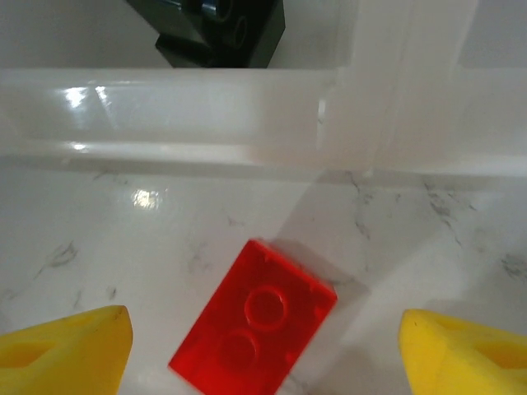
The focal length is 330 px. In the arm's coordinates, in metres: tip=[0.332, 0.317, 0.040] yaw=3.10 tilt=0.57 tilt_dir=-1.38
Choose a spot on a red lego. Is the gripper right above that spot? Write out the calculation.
Red lego: at (268, 308)
Going straight down, the gripper lands at: (268, 320)
Error right in the picture ≈ 0.000 m
Error up in the picture ≈ 0.003 m
Picture right, in the arm's axes = (cos(yaw), sin(yaw)) = (cos(3.10), sin(3.10)) = (-0.999, 0.042)
Picture up, in the arm's axes = (-sin(yaw), cos(yaw)) = (-0.042, -0.999)
Move = error right × picture right + error up × picture up = 0.000 × (-0.999, 0.042) + 0.003 × (-0.042, -0.999) = (0.000, -0.003) m
New position = tip + move = (0.332, 0.317) + (0.000, -0.003) = (0.332, 0.314) m
Length of the move = √(0.000² + (-0.003)²) = 0.003 m
Lined up (within 0.02 m)? 0.003 < 0.02, so yes
